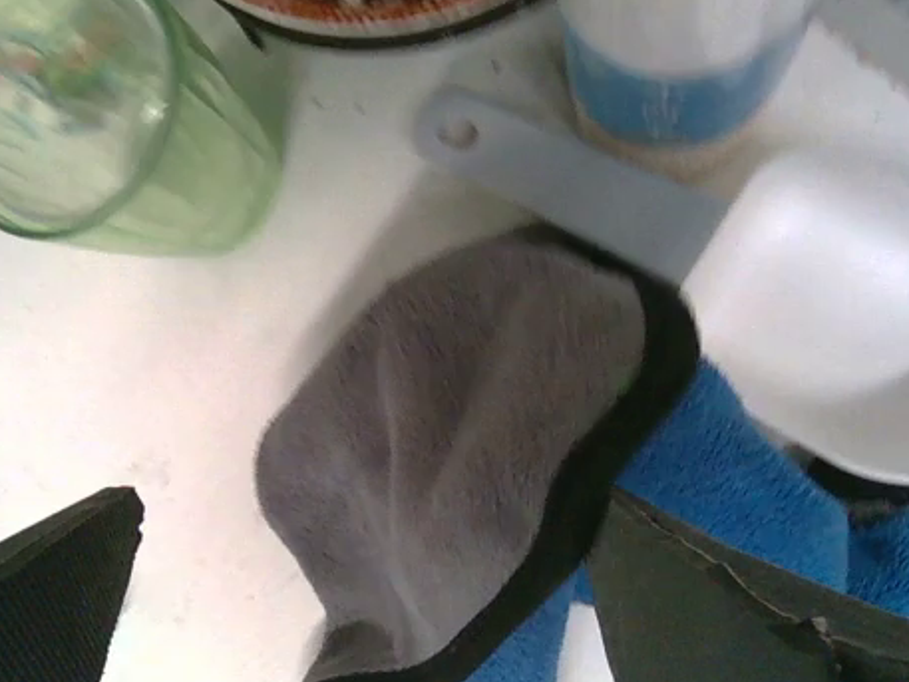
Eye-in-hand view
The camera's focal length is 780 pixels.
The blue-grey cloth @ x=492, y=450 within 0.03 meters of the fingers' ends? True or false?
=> False
